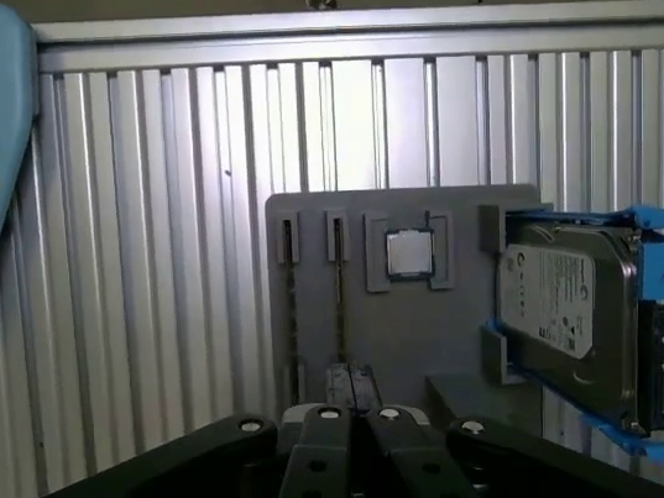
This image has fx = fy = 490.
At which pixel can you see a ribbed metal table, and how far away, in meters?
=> x=137, y=251, 0.365 m
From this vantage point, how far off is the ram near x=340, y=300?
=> 0.366 m
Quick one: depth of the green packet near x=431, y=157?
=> I can't answer that: there isn't a green packet in the photo.
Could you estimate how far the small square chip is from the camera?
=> 0.358 m
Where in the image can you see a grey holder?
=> x=398, y=337
